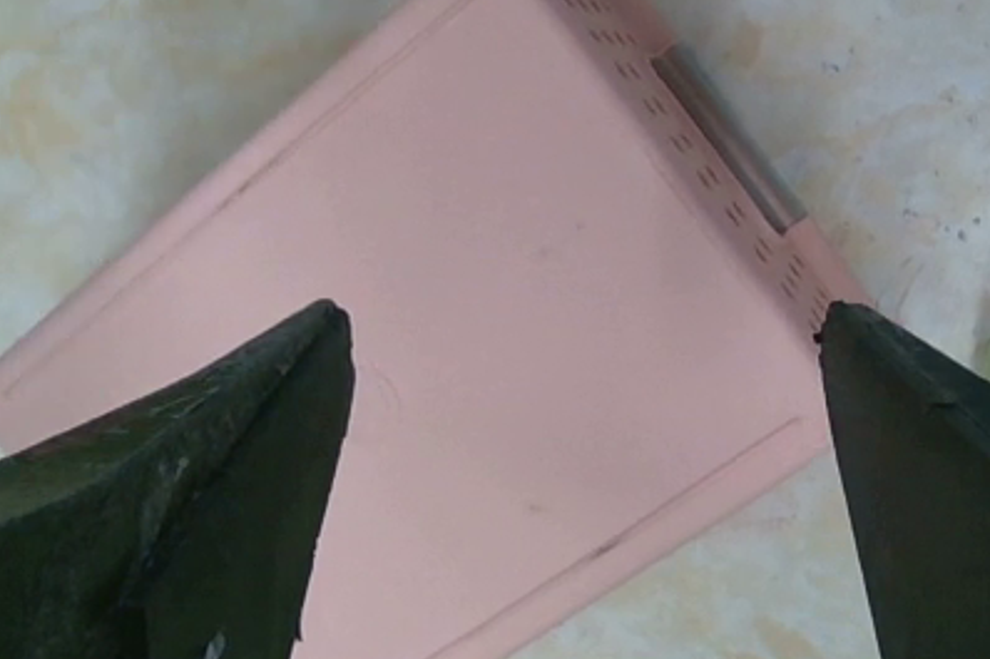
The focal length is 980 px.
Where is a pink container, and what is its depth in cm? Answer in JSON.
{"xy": [580, 284], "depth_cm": 30.2}
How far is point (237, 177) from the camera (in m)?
0.324
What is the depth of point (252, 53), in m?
0.410
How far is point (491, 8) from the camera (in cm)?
30.1
